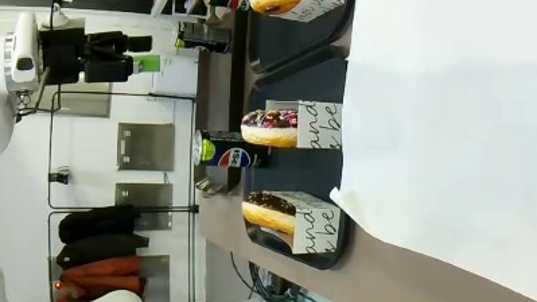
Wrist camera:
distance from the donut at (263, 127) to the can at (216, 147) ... 17 cm
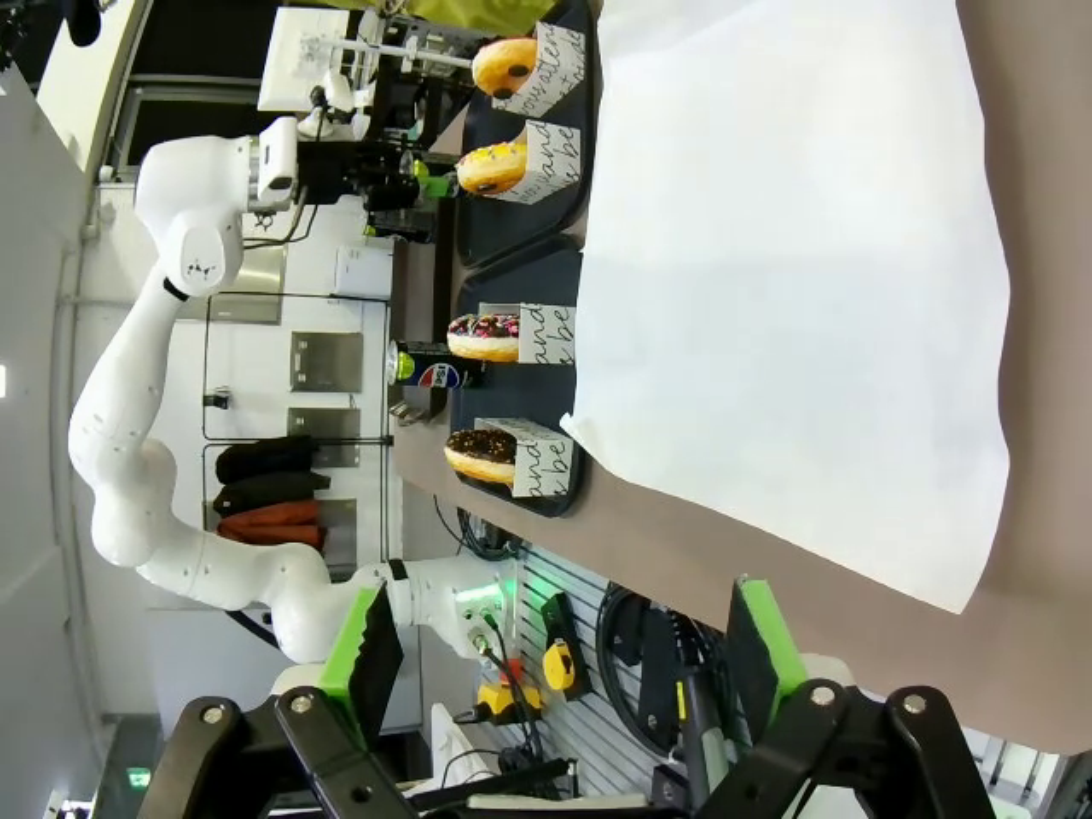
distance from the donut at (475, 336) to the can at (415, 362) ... 16 cm
